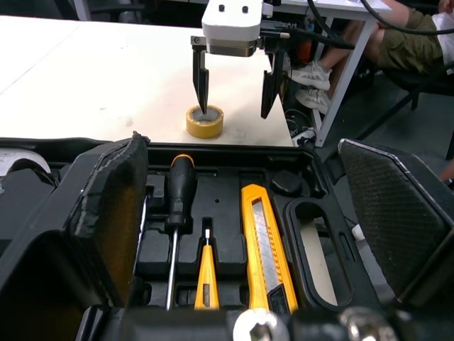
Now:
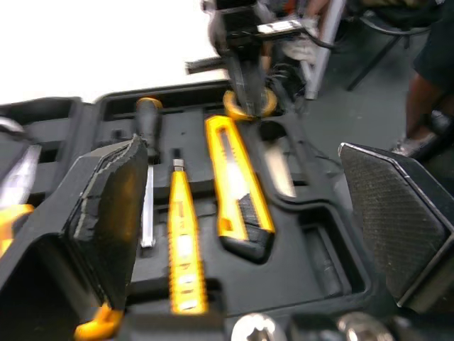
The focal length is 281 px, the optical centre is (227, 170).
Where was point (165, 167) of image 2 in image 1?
[195, 238]
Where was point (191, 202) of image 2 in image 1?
[223, 284]
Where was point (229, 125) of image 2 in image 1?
[265, 197]
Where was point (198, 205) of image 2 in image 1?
[230, 290]
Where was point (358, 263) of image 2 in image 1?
out of view
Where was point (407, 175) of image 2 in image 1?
on the gripper
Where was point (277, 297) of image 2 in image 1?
out of view
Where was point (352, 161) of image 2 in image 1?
on the gripper
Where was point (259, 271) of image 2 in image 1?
out of view
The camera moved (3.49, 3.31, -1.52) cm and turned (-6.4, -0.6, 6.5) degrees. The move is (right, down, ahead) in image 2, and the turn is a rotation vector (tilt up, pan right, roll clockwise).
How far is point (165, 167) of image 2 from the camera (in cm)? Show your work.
Same point in image 1: (195, 238)
Lens distortion: small
Corrected for the turn = (195, 238) rotated by (6.4, 0.6, -6.5) degrees = (205, 208)
Parallax in y = 208 - 167 = 41 px
Pixels from centre = 208 - 170 = 38 px
Depth = (focal length * move down - pixels from centre * move ahead) / parallax = (281 * 3.31 - 38 * (-1.52)) / 41 = (930.11 - (-57.76)) / 41 = 987.87 / 41 = 24.1 cm
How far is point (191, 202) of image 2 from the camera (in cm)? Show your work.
Same point in image 1: (223, 284)
Lens distortion: small
Corrected for the turn = (223, 284) rotated by (6.4, 0.6, -6.5) degrees = (237, 249)
Parallax in y = 249 - 202 = 47 px
Pixels from centre = 249 - 170 = 79 px
Depth = (focal length * move down - pixels from centre * move ahead) / parallax = (281 * 3.31 - 79 * (-1.52)) / 47 = (930.11 - (-120.08)) / 47 = 1050.19 / 47 = 22.3 cm
